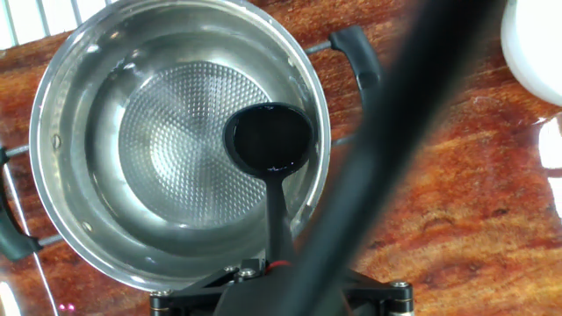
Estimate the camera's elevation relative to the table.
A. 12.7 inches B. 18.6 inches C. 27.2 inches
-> B
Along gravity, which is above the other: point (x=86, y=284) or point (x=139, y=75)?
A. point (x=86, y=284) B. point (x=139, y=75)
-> B
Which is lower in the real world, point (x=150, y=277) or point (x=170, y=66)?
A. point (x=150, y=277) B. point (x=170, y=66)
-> B
